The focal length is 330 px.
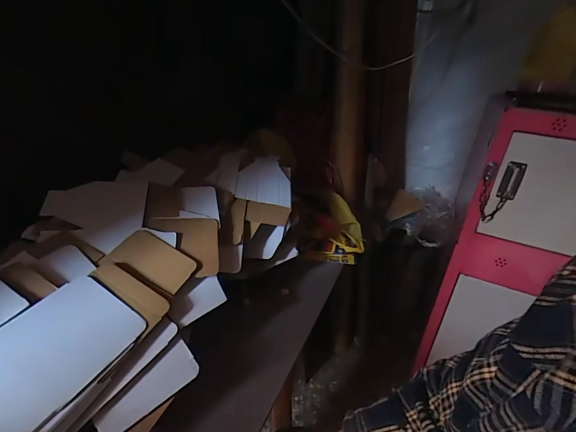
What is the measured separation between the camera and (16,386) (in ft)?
1.041

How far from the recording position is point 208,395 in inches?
16.67

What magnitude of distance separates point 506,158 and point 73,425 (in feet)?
2.939

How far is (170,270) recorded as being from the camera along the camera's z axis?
45.3 centimetres

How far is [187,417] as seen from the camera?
1.301ft

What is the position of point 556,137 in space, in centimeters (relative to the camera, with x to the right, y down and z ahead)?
(57.7, -17.0, 70.7)

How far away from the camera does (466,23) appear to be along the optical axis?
117.8cm

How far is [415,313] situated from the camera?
1230mm

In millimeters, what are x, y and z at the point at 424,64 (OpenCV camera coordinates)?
(500, -553, 1201)

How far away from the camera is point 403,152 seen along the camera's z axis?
1460 mm

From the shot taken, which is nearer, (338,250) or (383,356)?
(338,250)

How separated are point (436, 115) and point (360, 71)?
54.8 centimetres

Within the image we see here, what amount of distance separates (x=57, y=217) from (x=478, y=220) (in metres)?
0.879

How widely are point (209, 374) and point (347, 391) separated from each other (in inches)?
31.90

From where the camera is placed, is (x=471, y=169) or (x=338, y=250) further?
(x=471, y=169)

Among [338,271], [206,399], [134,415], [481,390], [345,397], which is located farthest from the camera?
[345,397]

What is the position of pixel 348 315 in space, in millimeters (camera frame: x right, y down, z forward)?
(225, 372, 1225)

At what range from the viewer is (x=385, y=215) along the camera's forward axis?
119.3cm

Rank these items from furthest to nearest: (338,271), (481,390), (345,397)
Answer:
(345,397)
(338,271)
(481,390)

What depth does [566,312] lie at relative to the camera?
19.8cm

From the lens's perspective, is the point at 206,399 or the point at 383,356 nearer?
the point at 206,399

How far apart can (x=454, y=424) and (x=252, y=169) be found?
1.765ft

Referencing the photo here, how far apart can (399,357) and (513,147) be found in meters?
0.864
